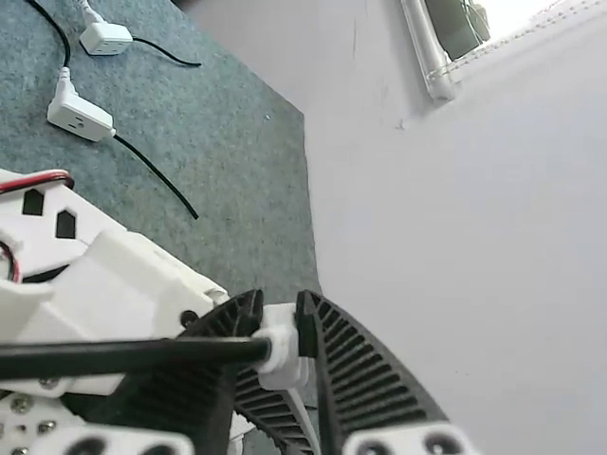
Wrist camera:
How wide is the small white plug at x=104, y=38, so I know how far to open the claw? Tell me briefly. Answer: Something like 32 mm.
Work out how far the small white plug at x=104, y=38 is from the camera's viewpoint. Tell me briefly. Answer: Approximately 437 mm.
